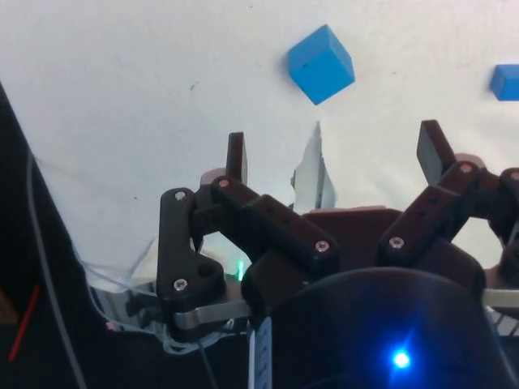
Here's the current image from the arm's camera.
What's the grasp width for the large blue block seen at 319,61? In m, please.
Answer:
about 0.061 m
